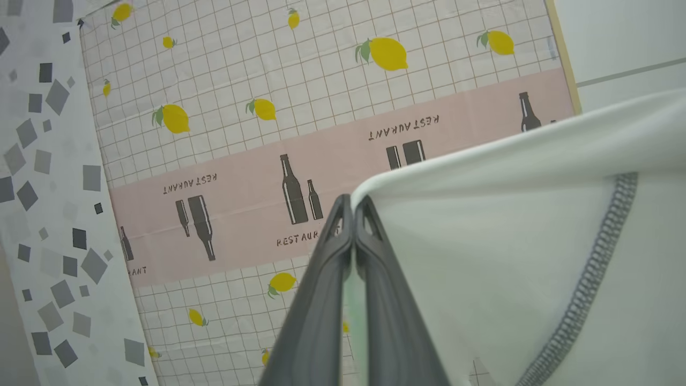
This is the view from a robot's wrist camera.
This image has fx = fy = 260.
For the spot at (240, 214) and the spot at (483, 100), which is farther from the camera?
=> The spot at (240, 214)
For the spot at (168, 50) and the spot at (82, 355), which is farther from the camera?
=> The spot at (82, 355)
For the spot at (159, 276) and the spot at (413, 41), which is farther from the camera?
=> The spot at (159, 276)
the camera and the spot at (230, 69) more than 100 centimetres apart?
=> No
